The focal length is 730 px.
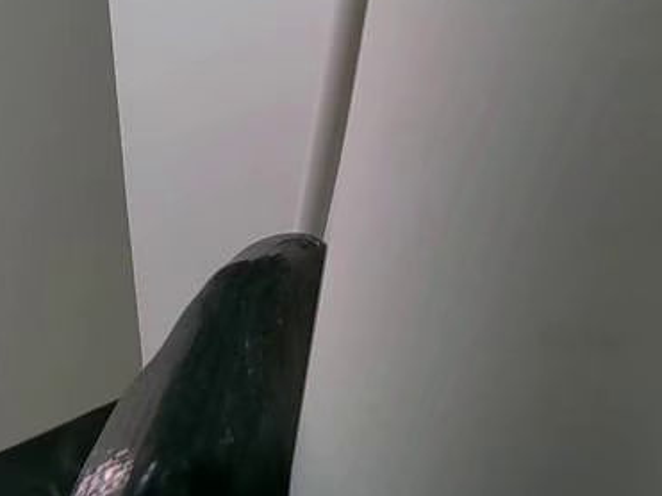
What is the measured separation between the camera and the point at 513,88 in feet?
0.188

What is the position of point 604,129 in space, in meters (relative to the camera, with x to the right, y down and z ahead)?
(0.022, -0.009, 0.055)

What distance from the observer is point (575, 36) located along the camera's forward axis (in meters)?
0.055

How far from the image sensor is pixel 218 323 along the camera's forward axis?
6.7 cm

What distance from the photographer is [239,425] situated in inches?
2.35

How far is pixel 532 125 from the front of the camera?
0.057 m

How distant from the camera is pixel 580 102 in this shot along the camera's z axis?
0.182 ft

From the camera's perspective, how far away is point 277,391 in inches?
2.45

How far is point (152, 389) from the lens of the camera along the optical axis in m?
0.063

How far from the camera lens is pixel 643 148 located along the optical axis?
0.180ft
